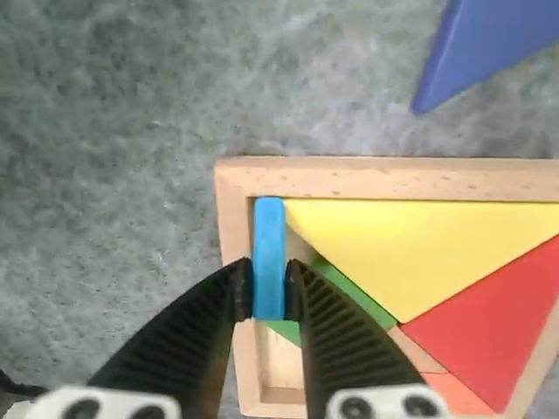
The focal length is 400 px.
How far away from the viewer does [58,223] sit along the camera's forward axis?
0.143 meters

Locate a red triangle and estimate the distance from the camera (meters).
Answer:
(484, 335), 0.145 meters

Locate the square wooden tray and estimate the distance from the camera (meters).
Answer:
(366, 178), 0.115 meters

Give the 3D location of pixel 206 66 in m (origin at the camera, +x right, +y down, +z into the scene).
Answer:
(-0.019, -0.039, 0.112)

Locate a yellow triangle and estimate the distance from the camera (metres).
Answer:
(410, 250), 0.126 metres

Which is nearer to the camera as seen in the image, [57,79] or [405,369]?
[405,369]

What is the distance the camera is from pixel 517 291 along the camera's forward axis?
13.4 cm

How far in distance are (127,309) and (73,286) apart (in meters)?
0.023

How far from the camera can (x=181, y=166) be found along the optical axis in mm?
129

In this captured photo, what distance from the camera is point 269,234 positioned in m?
0.119

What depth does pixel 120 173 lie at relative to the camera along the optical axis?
0.131 metres

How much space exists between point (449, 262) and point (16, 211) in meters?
0.149

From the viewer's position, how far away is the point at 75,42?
0.111m

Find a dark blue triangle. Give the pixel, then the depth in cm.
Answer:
[499, 40], 9.5 cm

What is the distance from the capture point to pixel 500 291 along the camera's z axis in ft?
0.440

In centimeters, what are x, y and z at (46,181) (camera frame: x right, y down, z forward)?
(-7.7, -0.8, 13.4)

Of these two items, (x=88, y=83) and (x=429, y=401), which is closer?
(x=429, y=401)

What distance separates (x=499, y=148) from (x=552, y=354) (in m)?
0.090

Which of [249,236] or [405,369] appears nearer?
[405,369]

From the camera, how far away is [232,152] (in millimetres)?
125

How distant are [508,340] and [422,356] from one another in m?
0.032
